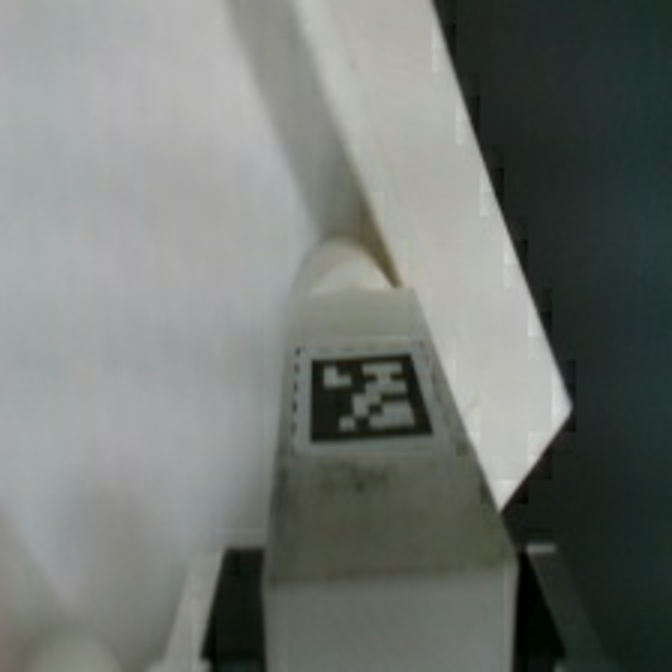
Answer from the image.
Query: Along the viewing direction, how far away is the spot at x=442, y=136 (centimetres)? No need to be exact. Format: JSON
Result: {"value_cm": 12}
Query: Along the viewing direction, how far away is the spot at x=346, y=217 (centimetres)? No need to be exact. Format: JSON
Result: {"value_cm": 15}
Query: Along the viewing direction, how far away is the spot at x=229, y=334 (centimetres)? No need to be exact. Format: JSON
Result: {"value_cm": 15}
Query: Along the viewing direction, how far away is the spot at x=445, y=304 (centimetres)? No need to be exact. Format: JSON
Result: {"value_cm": 13}
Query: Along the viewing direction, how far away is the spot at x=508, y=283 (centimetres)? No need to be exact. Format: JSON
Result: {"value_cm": 13}
